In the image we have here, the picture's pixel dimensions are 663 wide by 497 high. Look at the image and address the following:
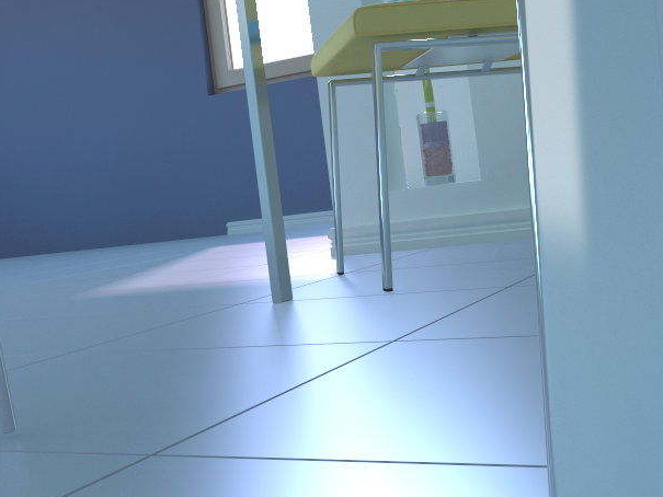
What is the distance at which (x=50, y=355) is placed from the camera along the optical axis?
1059 mm

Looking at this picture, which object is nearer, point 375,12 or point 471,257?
point 375,12

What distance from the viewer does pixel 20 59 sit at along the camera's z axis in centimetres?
543

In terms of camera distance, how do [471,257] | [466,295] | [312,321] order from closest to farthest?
[312,321], [466,295], [471,257]

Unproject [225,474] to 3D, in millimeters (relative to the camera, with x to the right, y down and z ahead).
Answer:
(-55, 117, 508)

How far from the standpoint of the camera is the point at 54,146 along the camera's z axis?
5.37m

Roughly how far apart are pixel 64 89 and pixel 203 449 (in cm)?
504

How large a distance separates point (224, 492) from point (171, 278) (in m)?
1.63

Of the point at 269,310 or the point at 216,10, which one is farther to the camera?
the point at 216,10

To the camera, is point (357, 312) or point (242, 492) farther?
point (357, 312)

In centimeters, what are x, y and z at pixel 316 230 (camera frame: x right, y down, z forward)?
(-6, -7, 398)

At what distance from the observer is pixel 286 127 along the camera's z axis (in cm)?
469

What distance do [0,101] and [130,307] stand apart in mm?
4415

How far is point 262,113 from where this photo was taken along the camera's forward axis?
1312 millimetres

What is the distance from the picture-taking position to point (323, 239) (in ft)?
10.1

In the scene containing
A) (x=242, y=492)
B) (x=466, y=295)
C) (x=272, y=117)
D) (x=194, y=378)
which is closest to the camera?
(x=242, y=492)

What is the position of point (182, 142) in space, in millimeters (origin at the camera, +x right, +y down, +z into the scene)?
(-771, -547, 4977)

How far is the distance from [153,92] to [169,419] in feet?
14.9

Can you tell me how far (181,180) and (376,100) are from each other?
383cm

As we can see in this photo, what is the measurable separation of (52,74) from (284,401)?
502cm

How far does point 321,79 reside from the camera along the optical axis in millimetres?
2135

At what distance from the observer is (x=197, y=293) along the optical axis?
162 cm

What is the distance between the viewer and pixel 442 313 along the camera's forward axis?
1022 millimetres
